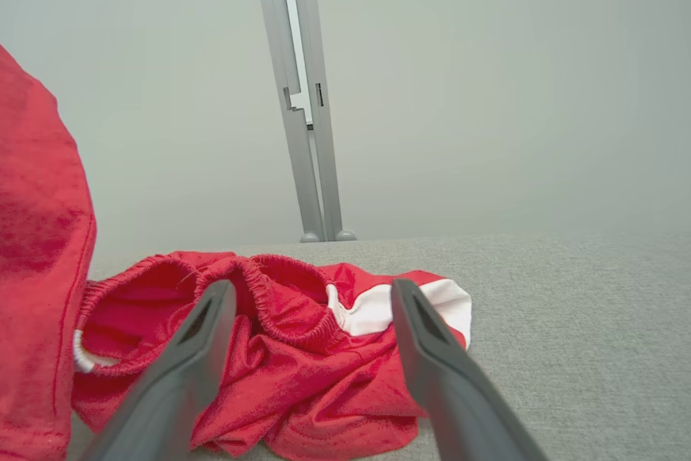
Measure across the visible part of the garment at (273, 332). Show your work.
Real size ≈ 10.9 cm
Opposite edges: (263, 441), (281, 255)
Size in pixels = √((281 - 263)² + (441 - 255)²) = 187 px
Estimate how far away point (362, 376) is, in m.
0.203
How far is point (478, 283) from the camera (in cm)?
31.3
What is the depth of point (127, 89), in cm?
69.2
